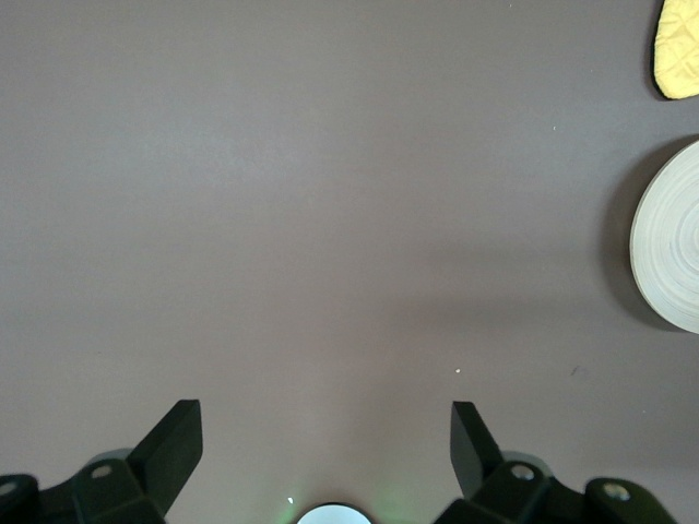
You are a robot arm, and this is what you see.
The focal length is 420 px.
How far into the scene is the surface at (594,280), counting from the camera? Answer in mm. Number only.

651

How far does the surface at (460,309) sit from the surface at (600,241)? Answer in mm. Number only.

235

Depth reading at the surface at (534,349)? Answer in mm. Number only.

671

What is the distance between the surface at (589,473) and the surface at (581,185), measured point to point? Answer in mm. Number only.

482

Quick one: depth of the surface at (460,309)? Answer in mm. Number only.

660

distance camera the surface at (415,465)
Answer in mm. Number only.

708

